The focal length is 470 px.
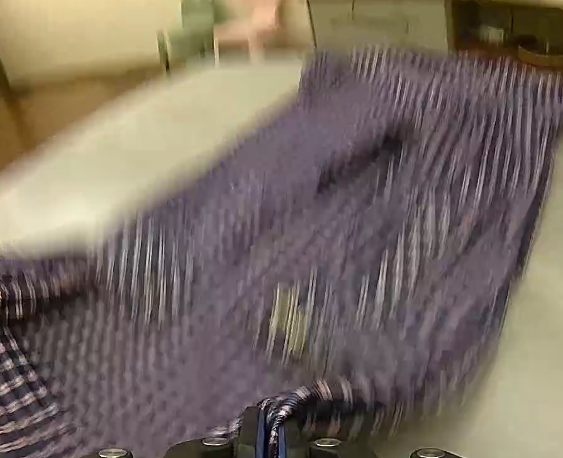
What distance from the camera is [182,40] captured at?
2.146 metres

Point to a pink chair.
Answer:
(258, 6)

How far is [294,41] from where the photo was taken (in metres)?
1.771

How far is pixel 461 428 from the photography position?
0.214 metres

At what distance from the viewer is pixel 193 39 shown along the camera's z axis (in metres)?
2.160

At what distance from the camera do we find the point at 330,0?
1.630 m

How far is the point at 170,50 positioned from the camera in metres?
2.240

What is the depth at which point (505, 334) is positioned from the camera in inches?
10.22
